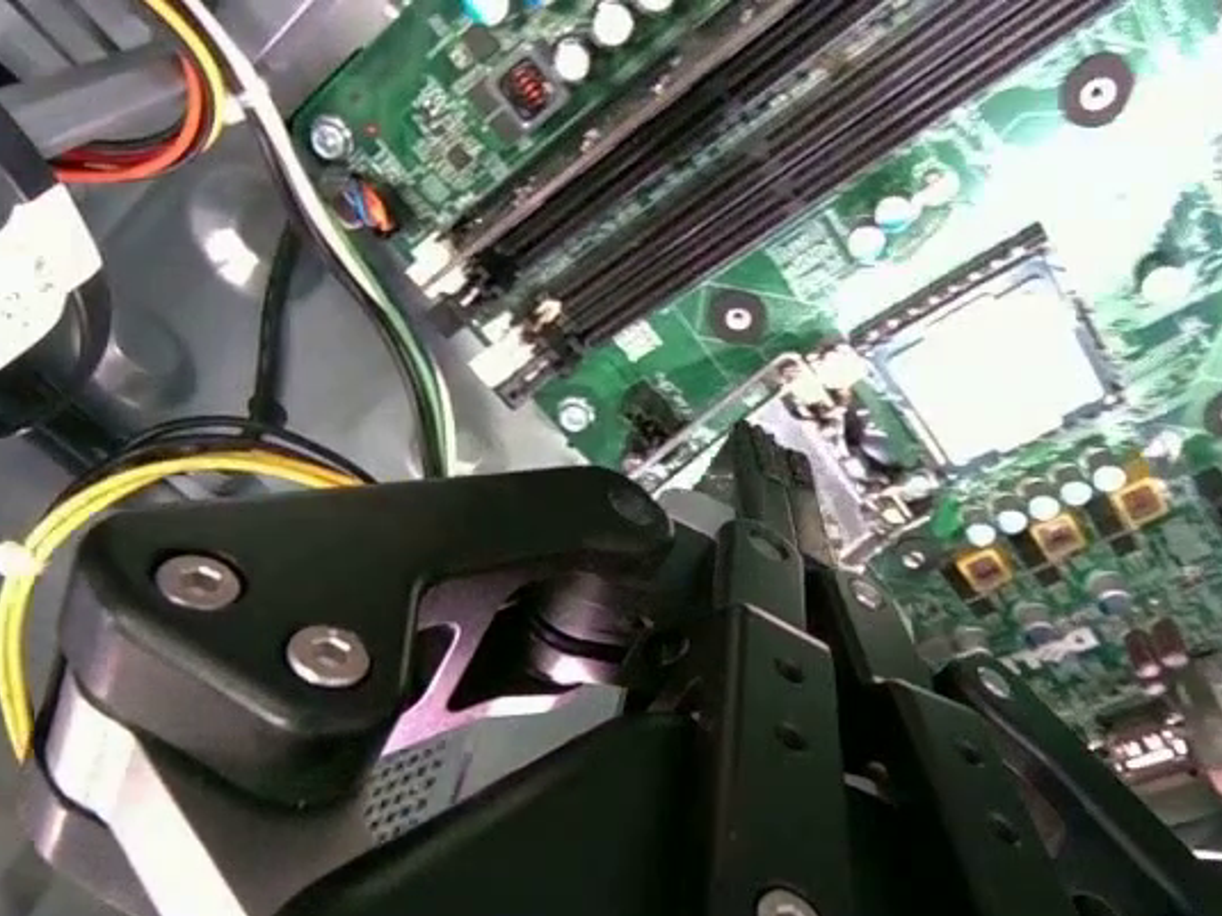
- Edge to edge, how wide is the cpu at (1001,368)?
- It's about 3.3 cm across.
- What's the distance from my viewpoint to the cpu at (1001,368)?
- Roughly 18.1 cm from the viewpoint.
